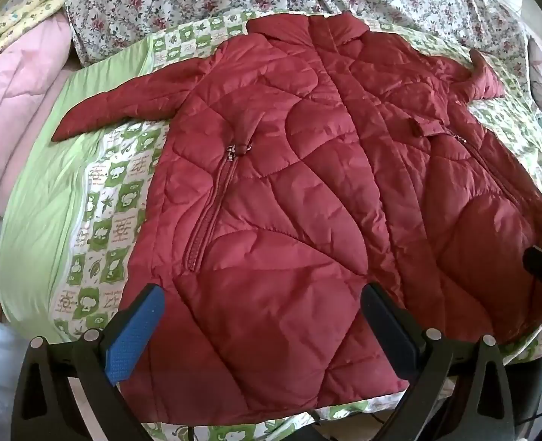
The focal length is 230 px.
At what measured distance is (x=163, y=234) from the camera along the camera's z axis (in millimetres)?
187

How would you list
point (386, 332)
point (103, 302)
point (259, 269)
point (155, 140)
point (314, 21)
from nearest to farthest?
point (386, 332) < point (259, 269) < point (103, 302) < point (155, 140) < point (314, 21)

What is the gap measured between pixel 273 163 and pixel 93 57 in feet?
2.352

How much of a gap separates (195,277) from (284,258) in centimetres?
7.4

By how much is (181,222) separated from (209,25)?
0.536 meters

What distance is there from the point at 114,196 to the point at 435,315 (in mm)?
398

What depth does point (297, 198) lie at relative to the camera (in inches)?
8.42

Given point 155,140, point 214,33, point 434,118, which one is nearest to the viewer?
point 434,118

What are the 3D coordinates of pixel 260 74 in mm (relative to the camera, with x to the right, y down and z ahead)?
(-14, -212, 291)

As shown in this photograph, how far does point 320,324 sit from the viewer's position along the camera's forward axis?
0.501 feet

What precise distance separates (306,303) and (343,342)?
0.047 m

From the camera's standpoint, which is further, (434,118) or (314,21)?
(314,21)

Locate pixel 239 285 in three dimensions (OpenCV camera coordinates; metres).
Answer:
(-0.023, 0.048, 0.167)

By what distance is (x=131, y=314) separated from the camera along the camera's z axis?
75 millimetres

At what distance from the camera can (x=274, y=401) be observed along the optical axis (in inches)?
4.86

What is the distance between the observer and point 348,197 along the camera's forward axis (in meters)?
0.214

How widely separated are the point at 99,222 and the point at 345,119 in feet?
1.152

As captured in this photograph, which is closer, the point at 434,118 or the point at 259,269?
the point at 259,269

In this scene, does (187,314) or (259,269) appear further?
(259,269)

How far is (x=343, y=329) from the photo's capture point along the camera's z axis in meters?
0.159

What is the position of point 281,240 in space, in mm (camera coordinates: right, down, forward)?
(9, 18, 200)

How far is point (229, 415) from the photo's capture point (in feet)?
0.376

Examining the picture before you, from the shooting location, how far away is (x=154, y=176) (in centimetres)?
22.7
